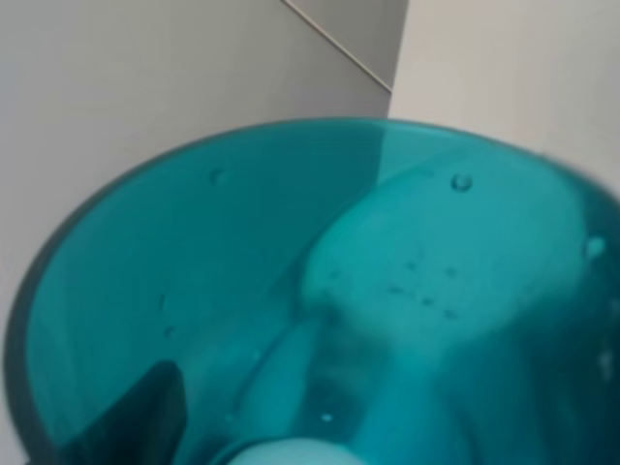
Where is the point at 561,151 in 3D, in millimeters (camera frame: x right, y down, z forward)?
(125, -39, 294)

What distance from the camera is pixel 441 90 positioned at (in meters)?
0.382

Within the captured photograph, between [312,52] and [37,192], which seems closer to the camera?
[37,192]

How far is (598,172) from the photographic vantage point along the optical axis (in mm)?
275

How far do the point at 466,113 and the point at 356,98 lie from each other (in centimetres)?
12.3

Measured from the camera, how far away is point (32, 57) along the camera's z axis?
0.323m

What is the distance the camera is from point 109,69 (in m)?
0.346

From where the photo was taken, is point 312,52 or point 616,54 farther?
point 312,52

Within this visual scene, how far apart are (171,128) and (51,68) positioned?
0.073 meters

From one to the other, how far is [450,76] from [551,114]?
9.0 cm

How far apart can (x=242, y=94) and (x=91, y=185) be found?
0.387ft

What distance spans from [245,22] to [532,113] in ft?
0.650

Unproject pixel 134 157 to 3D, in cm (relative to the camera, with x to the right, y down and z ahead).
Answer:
(-10.4, -4.3, 35.2)

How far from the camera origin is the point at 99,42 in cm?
34.3

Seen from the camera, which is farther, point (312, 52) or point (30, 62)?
point (312, 52)

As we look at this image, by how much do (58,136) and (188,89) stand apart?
0.280 feet

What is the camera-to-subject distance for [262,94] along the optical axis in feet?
1.330

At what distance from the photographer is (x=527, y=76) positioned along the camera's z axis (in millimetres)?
332

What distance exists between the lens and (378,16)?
47.5 centimetres

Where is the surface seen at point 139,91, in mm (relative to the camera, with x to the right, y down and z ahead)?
(-101, -83, 356)

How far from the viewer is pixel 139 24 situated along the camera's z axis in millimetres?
357
